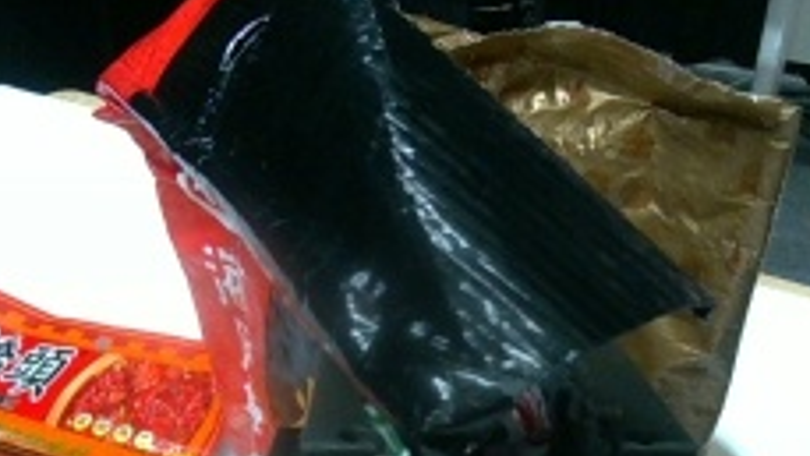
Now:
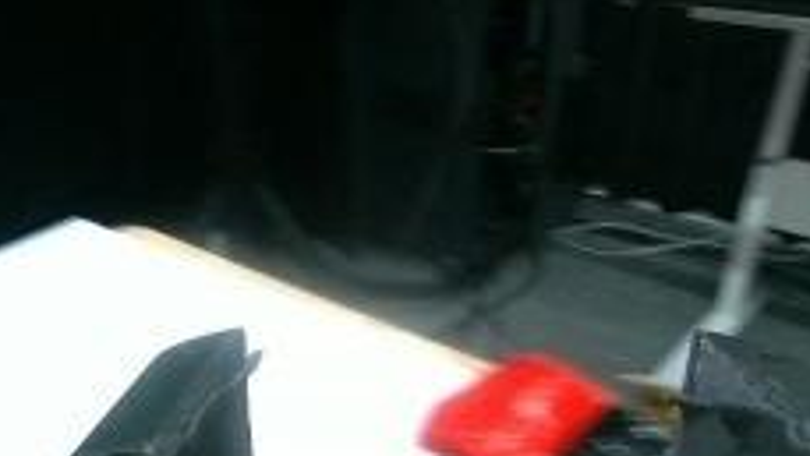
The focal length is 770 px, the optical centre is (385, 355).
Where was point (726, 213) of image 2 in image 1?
[747, 60]
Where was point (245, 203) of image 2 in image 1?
hidden
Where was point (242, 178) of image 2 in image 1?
hidden
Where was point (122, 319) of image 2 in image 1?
[26, 173]
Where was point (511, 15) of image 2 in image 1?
out of view
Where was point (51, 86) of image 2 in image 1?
out of view
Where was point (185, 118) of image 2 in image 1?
[153, 3]
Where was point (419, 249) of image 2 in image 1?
hidden
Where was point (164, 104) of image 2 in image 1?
out of view
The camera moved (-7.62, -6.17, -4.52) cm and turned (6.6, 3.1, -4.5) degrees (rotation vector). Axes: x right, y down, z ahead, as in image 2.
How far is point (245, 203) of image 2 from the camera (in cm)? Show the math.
Same point in image 1: hidden, so can't triangulate
Depth by eye ≈ 171.5 cm
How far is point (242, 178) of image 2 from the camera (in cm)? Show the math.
Same point in image 1: hidden, so can't triangulate
Depth by eye ≈ 167.6 cm
